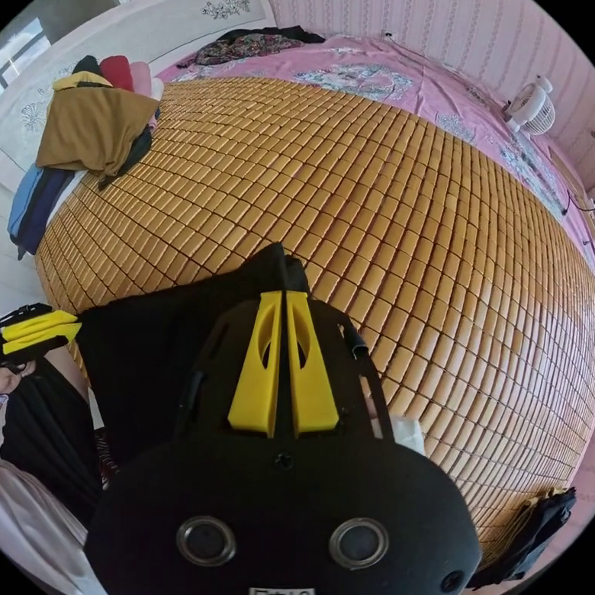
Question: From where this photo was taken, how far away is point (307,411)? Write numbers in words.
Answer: Six centimetres.

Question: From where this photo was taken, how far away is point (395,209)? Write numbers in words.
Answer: Twenty-five centimetres.

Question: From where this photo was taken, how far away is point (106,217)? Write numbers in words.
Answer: Twenty-seven centimetres.

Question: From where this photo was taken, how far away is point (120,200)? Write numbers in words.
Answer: Twenty-eight centimetres.

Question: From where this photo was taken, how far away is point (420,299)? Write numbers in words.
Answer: Twenty-two centimetres.

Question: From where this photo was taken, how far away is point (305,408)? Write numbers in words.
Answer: Six centimetres.

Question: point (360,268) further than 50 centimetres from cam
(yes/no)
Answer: No.

